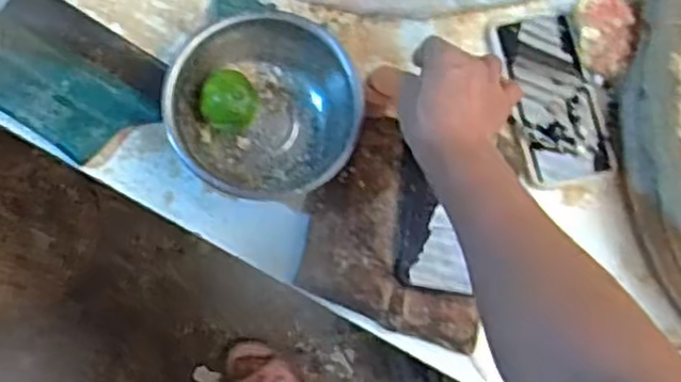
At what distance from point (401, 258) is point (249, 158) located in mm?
161

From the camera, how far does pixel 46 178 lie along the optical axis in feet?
3.465

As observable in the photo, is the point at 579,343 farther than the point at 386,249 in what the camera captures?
No

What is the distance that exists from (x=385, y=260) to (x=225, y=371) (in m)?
0.699

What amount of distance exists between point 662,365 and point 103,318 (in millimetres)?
1081

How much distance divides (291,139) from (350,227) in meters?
0.101

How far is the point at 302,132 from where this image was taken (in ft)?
2.234

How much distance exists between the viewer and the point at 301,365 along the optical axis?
129.5 centimetres

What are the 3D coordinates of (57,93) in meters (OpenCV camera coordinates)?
(-0.259, -0.089, 0.635)

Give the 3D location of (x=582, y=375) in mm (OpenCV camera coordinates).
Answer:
(112, 87, 374)

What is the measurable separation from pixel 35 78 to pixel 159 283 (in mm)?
705

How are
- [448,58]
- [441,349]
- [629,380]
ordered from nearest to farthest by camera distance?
1. [629,380]
2. [448,58]
3. [441,349]

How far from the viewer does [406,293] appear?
25.94 inches

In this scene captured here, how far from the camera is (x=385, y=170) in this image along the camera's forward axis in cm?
67.4

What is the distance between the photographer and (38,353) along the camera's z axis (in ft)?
4.112

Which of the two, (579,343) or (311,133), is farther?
(311,133)

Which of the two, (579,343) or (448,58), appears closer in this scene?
(579,343)

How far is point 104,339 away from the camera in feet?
4.160

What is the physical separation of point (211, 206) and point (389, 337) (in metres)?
0.191

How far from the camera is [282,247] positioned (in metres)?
0.644

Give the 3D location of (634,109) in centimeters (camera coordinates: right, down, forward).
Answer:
(26.3, -7.6, 71.4)

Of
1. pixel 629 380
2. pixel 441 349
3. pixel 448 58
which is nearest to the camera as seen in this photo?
pixel 629 380

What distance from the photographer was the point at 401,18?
712mm
